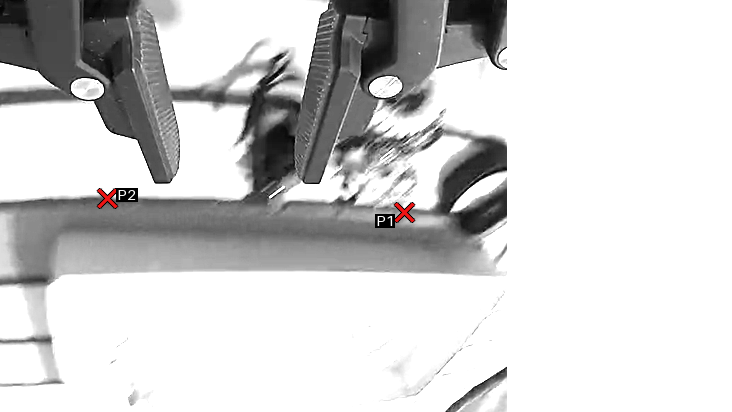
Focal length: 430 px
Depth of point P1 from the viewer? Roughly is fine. Approximately 23 cm.
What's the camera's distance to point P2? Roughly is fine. Approximately 19 cm.
